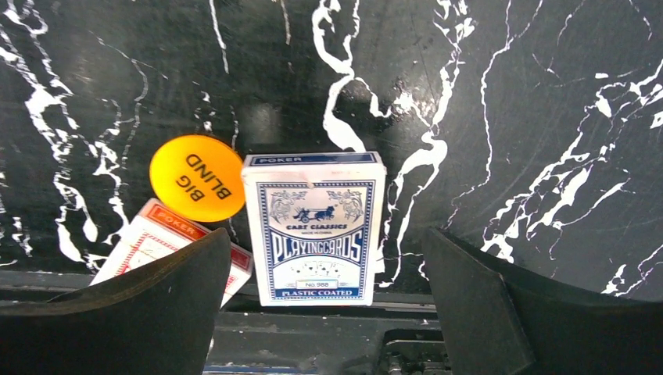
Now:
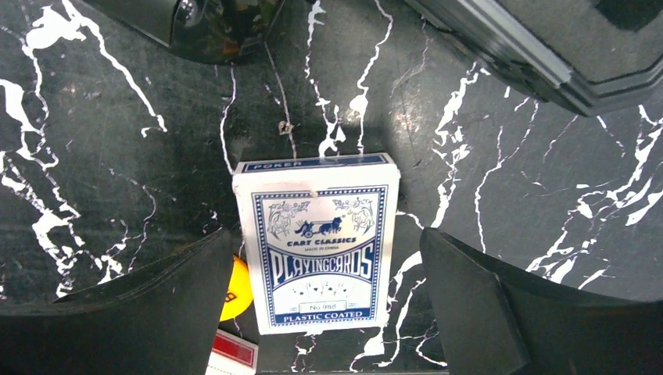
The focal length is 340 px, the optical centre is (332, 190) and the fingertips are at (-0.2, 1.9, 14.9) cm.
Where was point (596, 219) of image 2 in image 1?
[615, 119]
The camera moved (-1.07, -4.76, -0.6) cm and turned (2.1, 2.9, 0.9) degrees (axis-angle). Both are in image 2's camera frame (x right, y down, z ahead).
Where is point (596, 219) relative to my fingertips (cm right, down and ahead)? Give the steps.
Same point in image 1: (615, 119)
Lens distortion: small
With the camera's turn undone = (615, 119) rotated by (-2.1, -2.9, -0.9) degrees = (584, 130)
Shift in y = 130 - 219 = -89 px
Pixels from centre = 130 - 190 = -60 px
Depth = (focal length × move down - pixels from centre × move ahead) / shift = (340 × (-4.76) - (-60) × (-0.6)) / (-89) = (-1618.4 - 36) / (-89) = -1654.4 / (-89) = 18.6 cm
Right of the camera ≈ 14.6 cm
Down from the camera ≈ 1.6 cm
Offset = (right, down, depth) - fingertips = (14.6, 1.6, 18.6) - (-0.2, 1.9, 14.9) = (14.8, -0.3, 3.7) cm
Between the fingers? no
